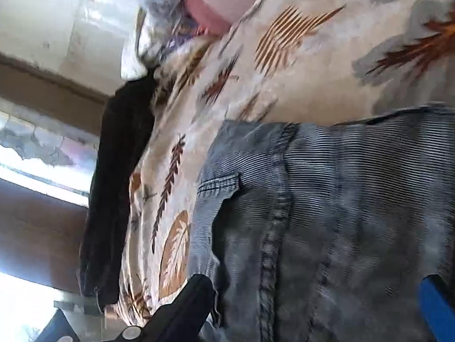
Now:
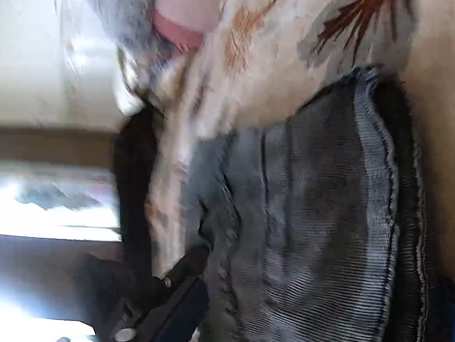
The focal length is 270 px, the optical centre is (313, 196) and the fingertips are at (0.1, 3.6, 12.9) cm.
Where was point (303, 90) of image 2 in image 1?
[354, 104]
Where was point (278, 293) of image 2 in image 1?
[340, 275]
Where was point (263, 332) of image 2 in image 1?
[311, 311]
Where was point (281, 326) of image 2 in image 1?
[336, 306]
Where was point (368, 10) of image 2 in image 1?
[430, 55]
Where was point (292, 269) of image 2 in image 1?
[361, 256]
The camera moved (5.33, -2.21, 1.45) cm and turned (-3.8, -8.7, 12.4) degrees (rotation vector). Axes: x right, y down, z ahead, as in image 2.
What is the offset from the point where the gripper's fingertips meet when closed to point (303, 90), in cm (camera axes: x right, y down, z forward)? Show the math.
In image 1: (354, 104)
Lens distortion: small
Corrected for the turn = (354, 104) rotated by (3.8, 8.7, -12.4) degrees = (374, 69)
Shift in x = 374 - 303 = 71 px
Pixels from centre = 374 - 313 = 61 px
Depth = (focal length × move right - pixels from centre × move ahead) / shift = (270 × 5.33 - 61 × 1.45) / 71 = (1439.1 - 88.45) / 71 = 1350.65 / 71 = 19.0 cm
Right of the camera ≈ -0.7 cm
Down from the camera ≈ -7.9 cm
Offset = (right, down, depth) - fingertips = (-0.7, -7.9, 19.0) - (0.1, 3.6, 12.9) = (-0.8, -11.5, 6.1) cm
Between the fingers? no
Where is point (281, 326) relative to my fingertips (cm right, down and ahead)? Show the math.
In image 1: (336, 306)
Lens distortion: large, but it mostly cancels out here
Corrected for the turn = (336, 306) rotated by (3.8, 8.7, -12.4) degrees = (398, 277)
Shift in x = 398 - 281 = 117 px
Pixels from centre = 398 - 313 = 85 px
Depth = (focal length × move right - pixels from centre × move ahead) / shift = (270 × 5.33 - 85 × 1.45) / 117 = (1439.1 - 123.25) / 117 = 1315.85 / 117 = 11.2 cm
Right of the camera ≈ -1.5 cm
Down from the camera ≈ 5.9 cm
Offset = (right, down, depth) - fingertips = (-1.5, 5.9, 11.2) - (0.1, 3.6, 12.9) = (-1.6, 2.3, -1.7) cm
Between the fingers? no
